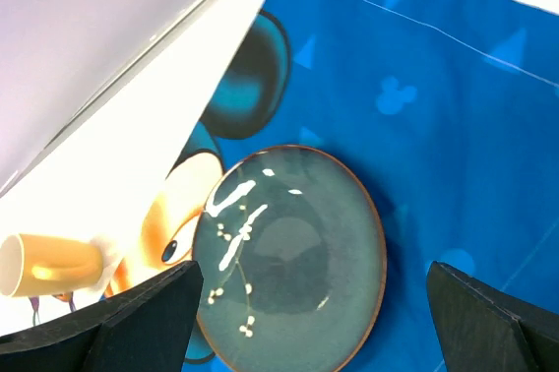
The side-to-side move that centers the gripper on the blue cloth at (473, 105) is 12 cm to the right.
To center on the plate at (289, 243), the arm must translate left.
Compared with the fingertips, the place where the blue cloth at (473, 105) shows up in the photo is higher.
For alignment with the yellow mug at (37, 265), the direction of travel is left.
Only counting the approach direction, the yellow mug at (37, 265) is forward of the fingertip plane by 17 cm.
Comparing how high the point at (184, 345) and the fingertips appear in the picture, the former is lower.
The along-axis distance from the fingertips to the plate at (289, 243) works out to 13 cm.
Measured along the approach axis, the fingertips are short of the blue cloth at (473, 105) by 17 cm.
